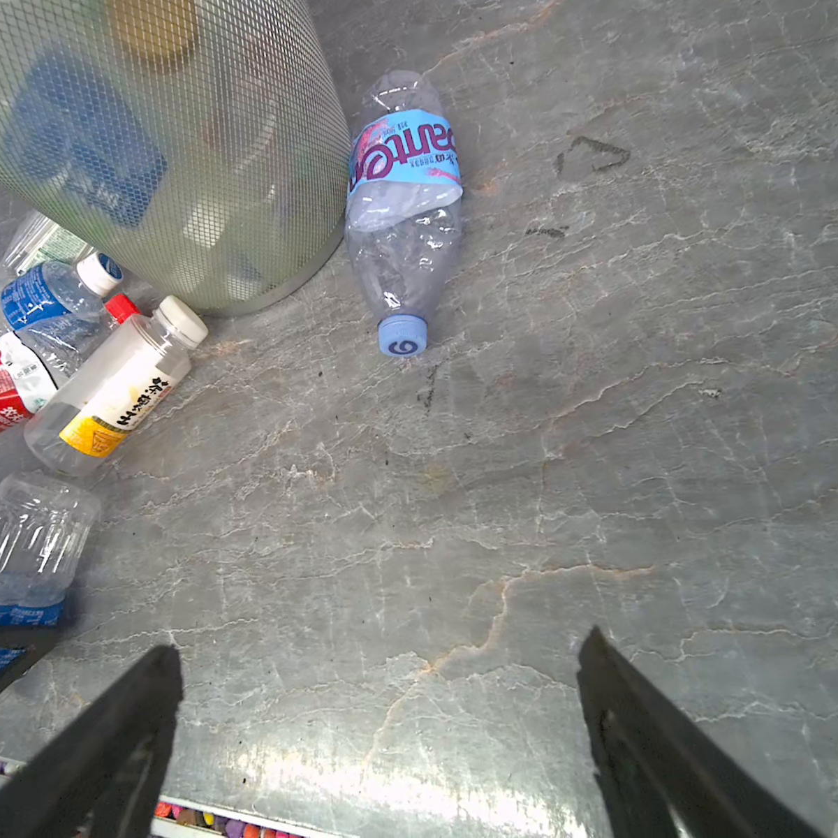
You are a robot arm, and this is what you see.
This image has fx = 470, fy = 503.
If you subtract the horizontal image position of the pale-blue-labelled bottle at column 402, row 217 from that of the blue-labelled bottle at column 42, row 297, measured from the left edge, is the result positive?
no

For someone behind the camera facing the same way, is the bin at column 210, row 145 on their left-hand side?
yes

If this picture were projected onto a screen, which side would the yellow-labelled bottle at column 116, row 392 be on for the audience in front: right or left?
left

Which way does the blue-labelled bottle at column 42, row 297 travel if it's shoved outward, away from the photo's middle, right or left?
left

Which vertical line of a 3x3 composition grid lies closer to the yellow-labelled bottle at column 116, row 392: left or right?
left

